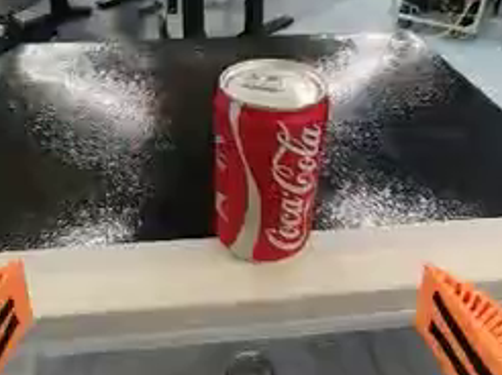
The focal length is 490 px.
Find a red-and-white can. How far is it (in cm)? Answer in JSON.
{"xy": [270, 102], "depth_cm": 23.3}
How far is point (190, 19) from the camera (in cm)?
223.2
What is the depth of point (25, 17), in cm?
281.4
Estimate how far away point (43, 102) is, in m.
0.458
